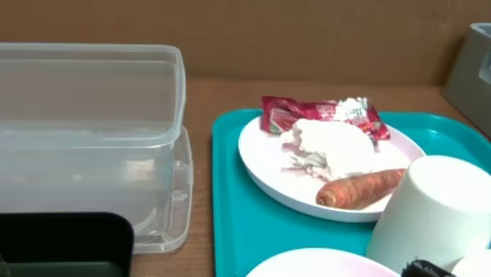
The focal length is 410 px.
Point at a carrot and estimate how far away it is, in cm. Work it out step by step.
Location: (352, 192)
Endpoints: (358, 176), (364, 206)
Size in pixels = √((364 − 358)² + (206 − 176)²) = 31 px
Physical size ≈ 2.6 cm
Depth = focal length × physical size ÷ size in pixels = 410 × 2.6 ÷ 31 = 34.4 cm
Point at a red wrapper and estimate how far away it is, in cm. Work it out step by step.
Location: (283, 110)
Endpoints: (261, 118), (380, 119)
Size in pixels = √((380 − 261)² + (119 − 118)²) = 119 px
Physical size ≈ 12.9 cm
Depth = focal length × physical size ÷ size in pixels = 410 × 12.9 ÷ 119 = 44.4 cm
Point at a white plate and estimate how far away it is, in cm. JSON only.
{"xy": [290, 186], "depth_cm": 38.6}
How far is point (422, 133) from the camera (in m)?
0.49
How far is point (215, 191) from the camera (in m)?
0.37
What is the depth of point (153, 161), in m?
0.28
